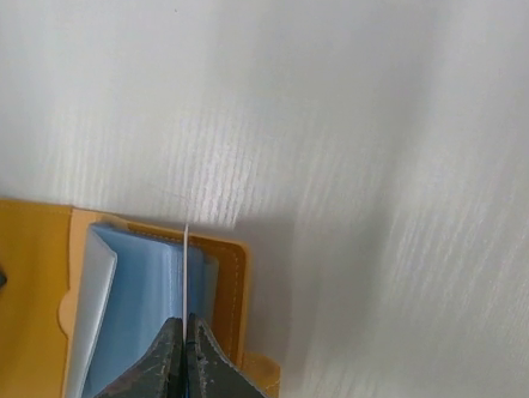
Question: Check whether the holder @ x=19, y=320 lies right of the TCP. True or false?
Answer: False

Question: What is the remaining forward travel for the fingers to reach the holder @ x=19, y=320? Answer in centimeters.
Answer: 4.6 cm

